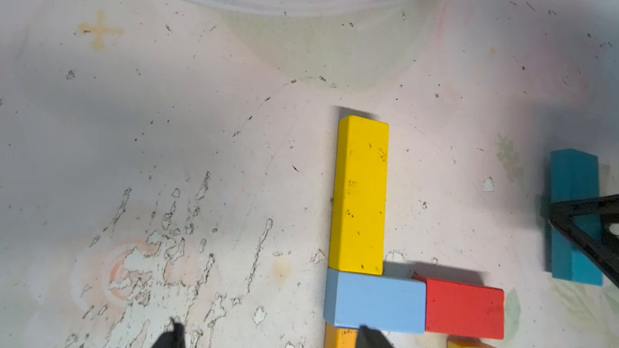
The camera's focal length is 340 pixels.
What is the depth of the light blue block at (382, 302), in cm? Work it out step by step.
Physical span ≈ 6.3 cm
Opposite edges: (325, 297), (426, 307)
Span in pixels = √((426 - 325)² + (307 - 297)²) = 101 px
Distance = focal length · physical span / span in pixels = 340 · 6.3 / 101 = 21.2 cm
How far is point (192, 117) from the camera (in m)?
0.205
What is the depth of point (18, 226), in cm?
17.3
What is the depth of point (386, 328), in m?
0.198
